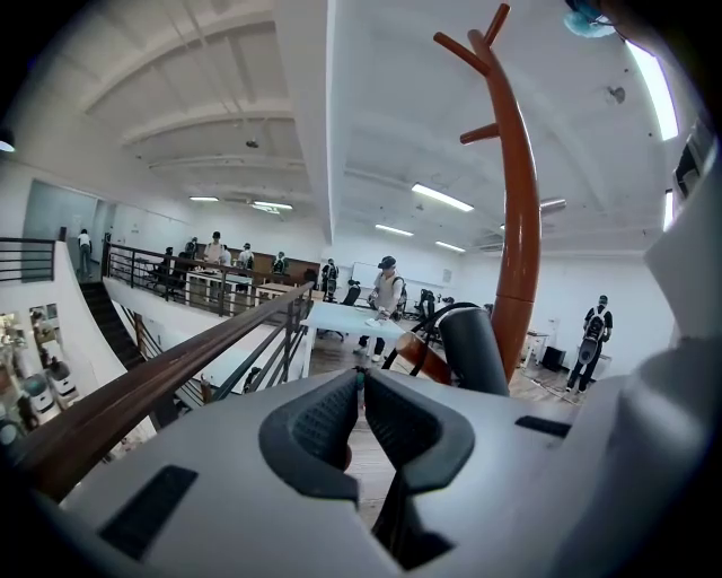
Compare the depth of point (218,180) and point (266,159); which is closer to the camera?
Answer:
point (266,159)
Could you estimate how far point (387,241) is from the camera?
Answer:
619 centimetres
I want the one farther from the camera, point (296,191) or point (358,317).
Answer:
point (296,191)
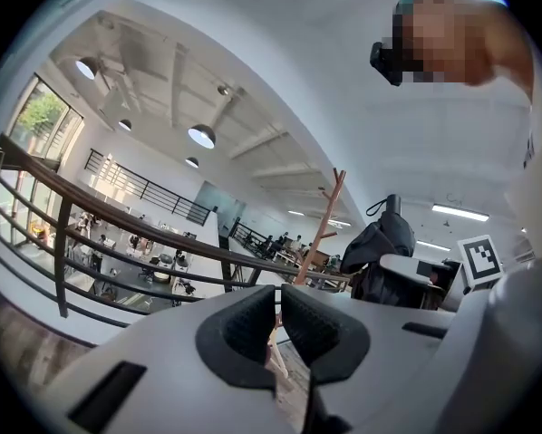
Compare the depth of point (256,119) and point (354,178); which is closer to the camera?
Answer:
point (354,178)
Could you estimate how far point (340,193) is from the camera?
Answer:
206 centimetres
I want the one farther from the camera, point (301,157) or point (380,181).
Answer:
point (301,157)
